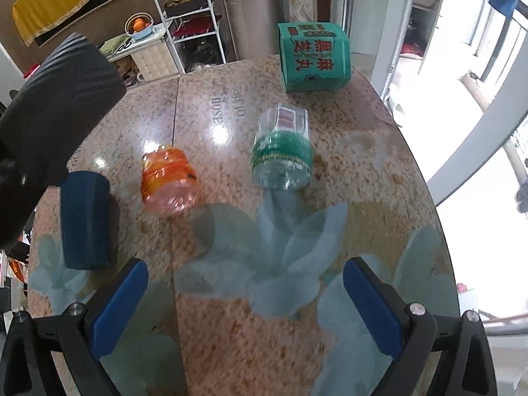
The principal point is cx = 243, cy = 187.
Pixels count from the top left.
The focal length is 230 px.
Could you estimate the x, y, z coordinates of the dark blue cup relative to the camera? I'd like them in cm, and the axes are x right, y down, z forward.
-18.7, 3.1, 22.4

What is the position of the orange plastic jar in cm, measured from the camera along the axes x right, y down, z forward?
-7.6, -1.1, 21.6

